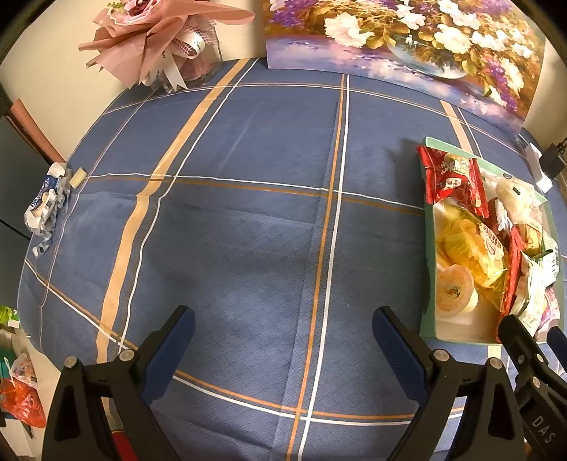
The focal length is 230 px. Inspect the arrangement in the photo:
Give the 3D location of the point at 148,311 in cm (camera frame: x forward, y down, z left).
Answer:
(19.1, 8.1, 13.9)

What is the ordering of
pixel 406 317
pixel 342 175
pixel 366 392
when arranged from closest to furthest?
pixel 366 392, pixel 406 317, pixel 342 175

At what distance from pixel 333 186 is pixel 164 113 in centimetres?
34.9

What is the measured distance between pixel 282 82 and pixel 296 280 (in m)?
0.344

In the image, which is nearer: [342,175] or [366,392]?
[366,392]

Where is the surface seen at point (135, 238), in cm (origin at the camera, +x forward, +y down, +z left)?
(22.9, 0.7, 17.7)

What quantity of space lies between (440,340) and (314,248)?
147 millimetres

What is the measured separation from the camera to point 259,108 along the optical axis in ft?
1.012

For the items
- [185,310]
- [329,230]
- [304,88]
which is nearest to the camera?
[185,310]

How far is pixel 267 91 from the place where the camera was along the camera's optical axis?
331 mm

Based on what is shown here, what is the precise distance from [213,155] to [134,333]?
0.765 ft

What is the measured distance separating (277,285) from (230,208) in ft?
0.313

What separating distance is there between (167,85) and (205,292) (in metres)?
0.454

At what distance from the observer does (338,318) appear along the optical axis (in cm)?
17.7

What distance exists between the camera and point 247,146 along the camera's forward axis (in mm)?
272

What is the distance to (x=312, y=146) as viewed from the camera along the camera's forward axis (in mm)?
262

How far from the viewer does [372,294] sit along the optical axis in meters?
0.183

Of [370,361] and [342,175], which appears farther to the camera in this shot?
[342,175]

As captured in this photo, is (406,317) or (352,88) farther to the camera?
(352,88)

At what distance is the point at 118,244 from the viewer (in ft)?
0.749

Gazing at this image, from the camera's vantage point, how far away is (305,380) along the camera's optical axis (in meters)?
0.156

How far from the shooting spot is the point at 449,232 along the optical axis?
16.2 cm

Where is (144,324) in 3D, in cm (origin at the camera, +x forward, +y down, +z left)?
(18.4, 9.4, 14.3)
